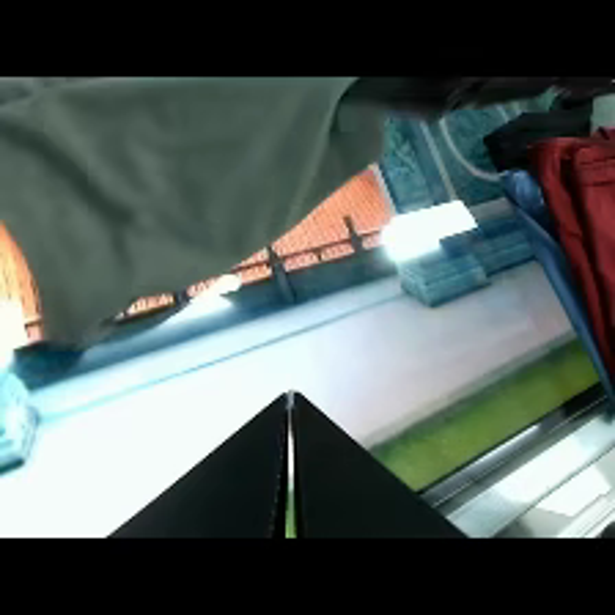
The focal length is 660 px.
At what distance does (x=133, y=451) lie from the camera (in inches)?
19.25

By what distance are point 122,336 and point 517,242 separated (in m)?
0.49

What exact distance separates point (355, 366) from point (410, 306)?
0.10 m

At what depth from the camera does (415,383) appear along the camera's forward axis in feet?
2.12

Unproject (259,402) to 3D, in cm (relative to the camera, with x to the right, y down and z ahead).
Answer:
(-2.3, 7.1, 55.4)

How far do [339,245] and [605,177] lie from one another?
0.35 meters

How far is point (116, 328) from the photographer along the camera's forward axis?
0.51 meters

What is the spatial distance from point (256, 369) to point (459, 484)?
0.805 ft

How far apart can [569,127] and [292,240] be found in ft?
1.51

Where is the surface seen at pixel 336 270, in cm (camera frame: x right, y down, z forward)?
(4.7, -4.5, 62.6)

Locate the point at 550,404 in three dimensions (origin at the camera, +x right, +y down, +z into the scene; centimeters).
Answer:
(29.4, 9.7, 73.5)

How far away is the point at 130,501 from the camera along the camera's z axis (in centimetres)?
48.1

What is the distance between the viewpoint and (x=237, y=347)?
55.4cm

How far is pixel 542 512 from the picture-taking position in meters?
0.69

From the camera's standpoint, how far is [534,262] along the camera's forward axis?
777 millimetres

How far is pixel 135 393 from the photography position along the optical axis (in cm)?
50.1

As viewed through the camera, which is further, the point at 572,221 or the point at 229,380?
the point at 572,221

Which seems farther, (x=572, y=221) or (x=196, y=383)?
(x=572, y=221)

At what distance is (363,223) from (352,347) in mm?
128

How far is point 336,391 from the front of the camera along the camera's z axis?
595 mm
